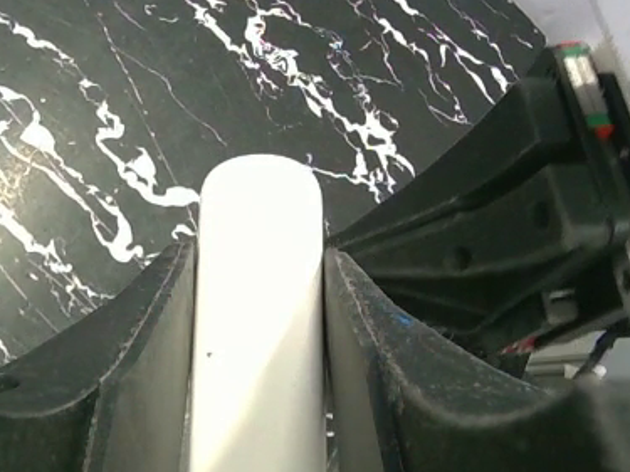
**In this picture, how far from the camera is the white stapler at (x=259, y=330)? Roughly is fine. Tell me briefly.**
132 millimetres, roughly.

**which of the spot at pixel (x=200, y=12) and the spot at pixel (x=276, y=236) does the camera see from farther away
Tell me briefly.**
The spot at pixel (x=200, y=12) is the farther one.

**Is the spot at pixel (x=197, y=182) less than 900 millimetres from the camera?**
Yes.

